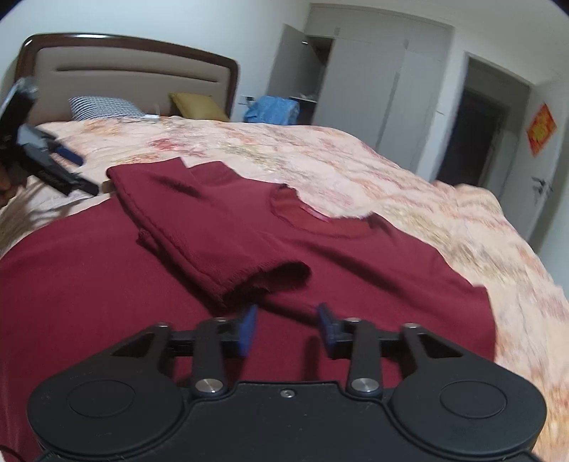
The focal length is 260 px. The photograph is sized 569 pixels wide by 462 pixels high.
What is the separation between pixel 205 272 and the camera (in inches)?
7.55

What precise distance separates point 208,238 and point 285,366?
134 mm

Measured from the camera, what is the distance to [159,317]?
0.154 metres

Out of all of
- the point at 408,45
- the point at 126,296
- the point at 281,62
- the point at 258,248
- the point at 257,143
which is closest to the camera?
the point at 126,296

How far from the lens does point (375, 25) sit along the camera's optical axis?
6.813 ft

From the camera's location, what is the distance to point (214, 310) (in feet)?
0.573

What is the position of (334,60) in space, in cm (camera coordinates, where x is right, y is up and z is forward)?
(52.4, 207.7, 245.0)

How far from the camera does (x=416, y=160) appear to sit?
7.949 feet

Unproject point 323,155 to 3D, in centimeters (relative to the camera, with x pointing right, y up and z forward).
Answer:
(13.6, 34.7, 100.0)

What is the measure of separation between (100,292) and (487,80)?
3936 mm

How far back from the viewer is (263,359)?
14.6cm

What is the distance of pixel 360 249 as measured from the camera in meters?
0.296

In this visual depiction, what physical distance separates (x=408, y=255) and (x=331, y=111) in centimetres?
281.8

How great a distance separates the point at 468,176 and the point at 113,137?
4.370 metres

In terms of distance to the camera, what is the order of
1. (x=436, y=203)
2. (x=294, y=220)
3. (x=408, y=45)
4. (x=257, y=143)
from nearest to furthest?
1. (x=294, y=220)
2. (x=436, y=203)
3. (x=257, y=143)
4. (x=408, y=45)

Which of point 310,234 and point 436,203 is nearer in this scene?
point 310,234

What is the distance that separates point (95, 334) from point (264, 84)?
2992 mm

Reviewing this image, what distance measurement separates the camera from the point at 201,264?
0.646 ft

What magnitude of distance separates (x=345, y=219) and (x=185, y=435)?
0.383 meters

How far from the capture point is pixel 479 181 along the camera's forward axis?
3258 mm

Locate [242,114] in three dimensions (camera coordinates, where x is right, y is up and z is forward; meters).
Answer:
(-0.480, 1.352, 2.509)

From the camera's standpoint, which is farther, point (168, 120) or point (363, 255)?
point (168, 120)

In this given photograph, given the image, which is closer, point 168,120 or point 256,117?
point 168,120
